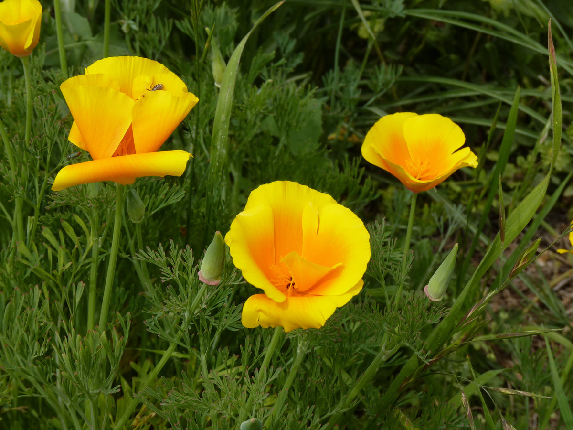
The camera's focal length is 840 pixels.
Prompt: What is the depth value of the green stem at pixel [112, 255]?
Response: Close to 33.1 cm.

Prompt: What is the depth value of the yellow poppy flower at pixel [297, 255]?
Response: Close to 30.3 cm.

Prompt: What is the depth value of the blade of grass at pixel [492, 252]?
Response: Close to 34.5 cm.

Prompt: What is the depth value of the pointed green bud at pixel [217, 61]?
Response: Close to 43.1 cm.

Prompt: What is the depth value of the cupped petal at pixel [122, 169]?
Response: Close to 29.8 cm.

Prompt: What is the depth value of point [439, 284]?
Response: Close to 33.6 cm.

